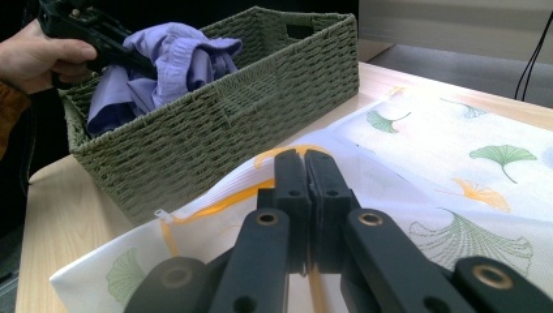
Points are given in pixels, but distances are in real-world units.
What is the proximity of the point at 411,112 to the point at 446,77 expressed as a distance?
1200 millimetres

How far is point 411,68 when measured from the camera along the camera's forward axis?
1.48 m

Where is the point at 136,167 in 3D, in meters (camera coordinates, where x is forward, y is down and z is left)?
(0.295, 0.012, 0.146)

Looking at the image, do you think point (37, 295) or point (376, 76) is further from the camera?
point (376, 76)

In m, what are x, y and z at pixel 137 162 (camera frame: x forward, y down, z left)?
(0.293, 0.007, 0.144)

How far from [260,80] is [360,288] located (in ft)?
1.05

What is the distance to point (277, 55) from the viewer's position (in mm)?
339

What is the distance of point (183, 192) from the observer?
1.110ft

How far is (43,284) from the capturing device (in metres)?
0.30

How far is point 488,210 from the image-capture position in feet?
0.83

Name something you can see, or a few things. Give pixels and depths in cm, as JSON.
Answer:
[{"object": "basket", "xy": [248, 111], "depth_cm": 34.7}, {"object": "bag", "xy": [457, 150], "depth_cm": 31.6}]

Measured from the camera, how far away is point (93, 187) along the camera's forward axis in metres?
0.42

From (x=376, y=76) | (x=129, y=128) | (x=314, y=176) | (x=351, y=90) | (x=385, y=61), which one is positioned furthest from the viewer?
(x=385, y=61)

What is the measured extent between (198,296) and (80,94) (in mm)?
511

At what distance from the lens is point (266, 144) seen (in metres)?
0.38

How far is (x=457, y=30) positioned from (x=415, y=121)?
45.61 inches

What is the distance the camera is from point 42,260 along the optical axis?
32.9 centimetres

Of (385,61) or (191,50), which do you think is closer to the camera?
(191,50)
